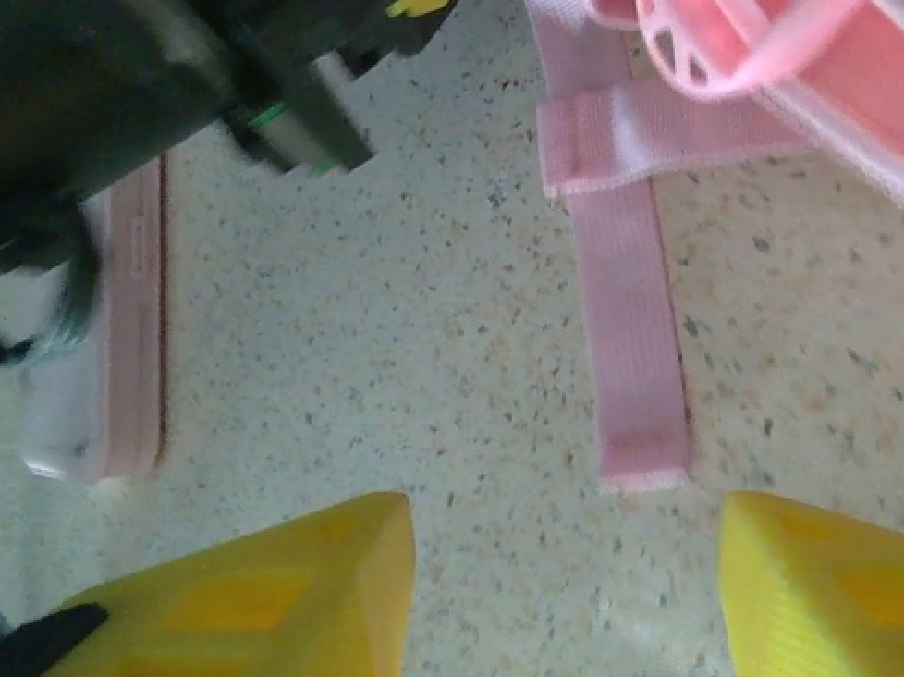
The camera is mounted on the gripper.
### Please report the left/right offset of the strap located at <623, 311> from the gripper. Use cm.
1.6 cm to the right

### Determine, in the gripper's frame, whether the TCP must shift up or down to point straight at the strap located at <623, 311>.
down

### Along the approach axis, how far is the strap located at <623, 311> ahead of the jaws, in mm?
96 mm

